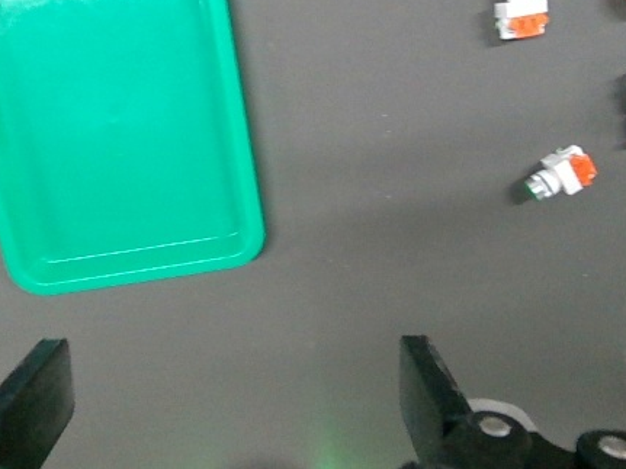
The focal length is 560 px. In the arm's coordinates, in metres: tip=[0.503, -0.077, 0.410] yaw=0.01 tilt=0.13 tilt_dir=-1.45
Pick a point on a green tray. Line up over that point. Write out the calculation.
Green tray: pixel (89, 57)
Where the gripper would land: (256, 133)
Gap right in the picture ≈ -0.160 m
Gap up in the picture ≈ 0.080 m
Picture right, in the arm's axes = (cos(yaw), sin(yaw)) = (cos(0.01), sin(0.01)) = (1.000, 0.010)
Picture up, in the arm's axes = (-sin(yaw), cos(yaw)) = (-0.010, 1.000)
Move = gap right × picture right + gap up × picture up = -0.160 × (1.000, 0.010) + 0.080 × (-0.010, 1.000) = (-0.161, 0.078) m
Goal = tip + move = (0.503, -0.077) + (-0.161, 0.078) = (0.342, 0.001) m
Distance to move = √((-0.161)² + 0.078²) = 0.179 m
Lined up to begin with (within 0.02 m)? 0.179 ≥ 0.02, so no
